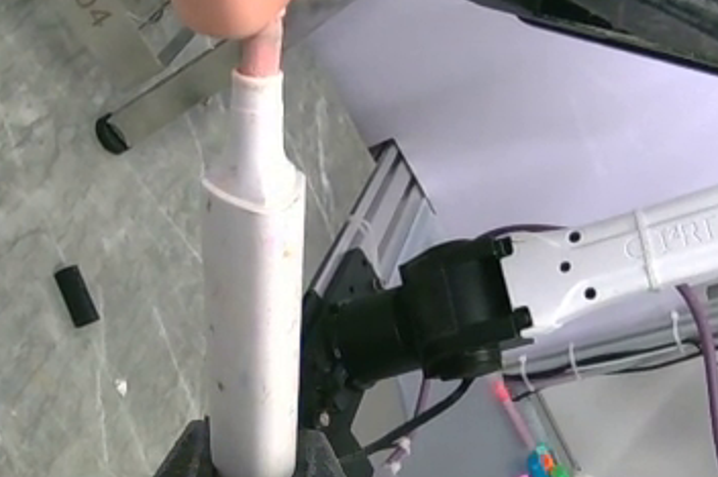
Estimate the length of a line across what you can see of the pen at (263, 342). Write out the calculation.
True size ~ 1.2 cm
Edges: (209, 342), (300, 342)
Apparent size = 300 - 209 = 91 px
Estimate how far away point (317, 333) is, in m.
0.580
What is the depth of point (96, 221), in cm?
43.7
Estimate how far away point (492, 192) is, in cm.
81.3
